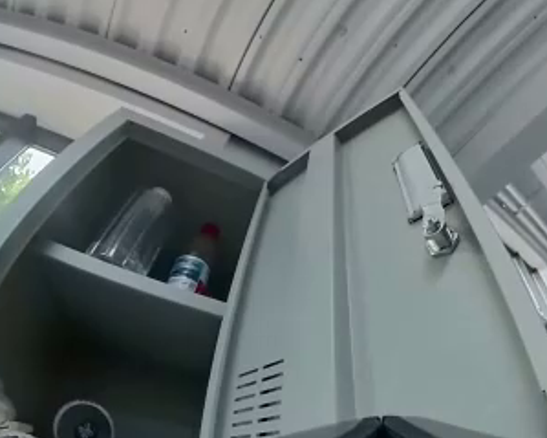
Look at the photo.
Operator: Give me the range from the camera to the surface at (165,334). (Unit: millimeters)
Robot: ~384 millimeters
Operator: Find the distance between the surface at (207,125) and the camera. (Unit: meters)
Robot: ~1.375 meters
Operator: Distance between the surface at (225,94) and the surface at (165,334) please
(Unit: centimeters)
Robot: ~128.9 centimeters
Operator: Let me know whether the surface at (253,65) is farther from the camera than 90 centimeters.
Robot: Yes
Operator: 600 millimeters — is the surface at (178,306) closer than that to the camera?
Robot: Yes
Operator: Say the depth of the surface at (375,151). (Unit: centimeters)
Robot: ~30.8 centimeters
